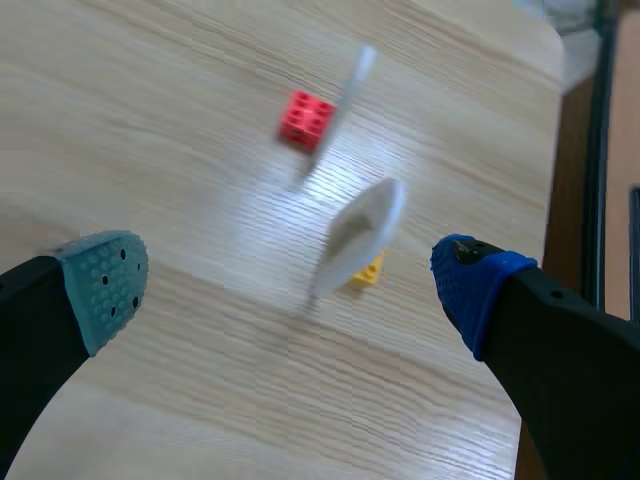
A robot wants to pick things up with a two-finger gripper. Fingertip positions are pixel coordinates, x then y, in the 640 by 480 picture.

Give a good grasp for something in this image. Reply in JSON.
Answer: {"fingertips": [[276, 100], [347, 136]]}

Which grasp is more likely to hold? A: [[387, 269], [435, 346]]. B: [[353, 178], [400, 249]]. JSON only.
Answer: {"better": "B", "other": "misses"}

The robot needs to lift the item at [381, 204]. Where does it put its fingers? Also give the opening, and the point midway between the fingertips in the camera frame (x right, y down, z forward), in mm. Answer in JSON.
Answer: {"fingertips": [[340, 206], [404, 236]], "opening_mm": 39, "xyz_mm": [25, -9, 215]}

